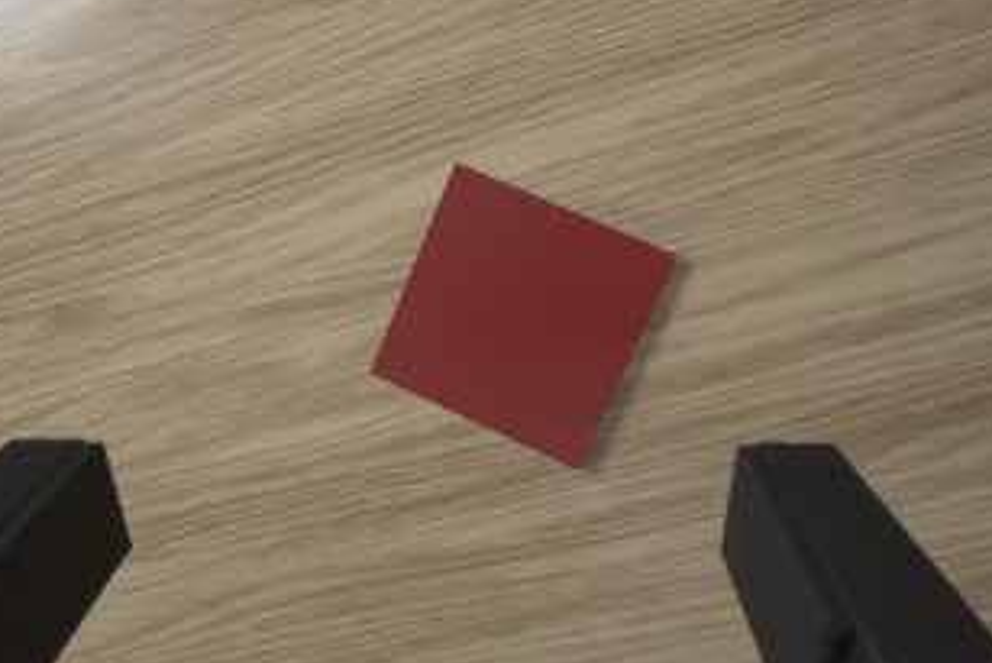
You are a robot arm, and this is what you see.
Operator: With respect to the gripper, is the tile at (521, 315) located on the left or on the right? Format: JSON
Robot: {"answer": "right"}
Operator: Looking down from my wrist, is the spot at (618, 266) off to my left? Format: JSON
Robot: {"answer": false}
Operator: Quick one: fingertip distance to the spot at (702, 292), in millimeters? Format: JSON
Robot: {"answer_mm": 117}
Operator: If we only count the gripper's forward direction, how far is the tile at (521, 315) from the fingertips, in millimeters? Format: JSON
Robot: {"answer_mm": 98}
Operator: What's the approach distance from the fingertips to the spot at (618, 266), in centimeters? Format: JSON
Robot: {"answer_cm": 9.9}
